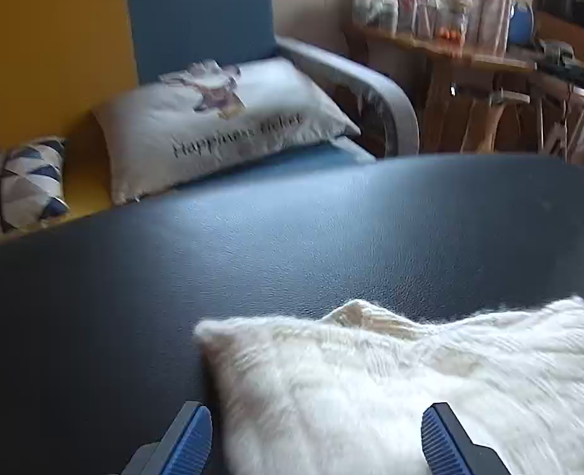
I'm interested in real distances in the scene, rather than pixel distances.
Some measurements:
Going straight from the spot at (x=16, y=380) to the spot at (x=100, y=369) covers 7.0 cm.
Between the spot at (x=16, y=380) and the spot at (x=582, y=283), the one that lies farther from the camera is the spot at (x=582, y=283).
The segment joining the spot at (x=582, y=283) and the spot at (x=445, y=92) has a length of 94.1 cm.
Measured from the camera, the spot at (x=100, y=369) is 21.5 cm away.
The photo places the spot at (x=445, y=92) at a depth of 106.5 cm.
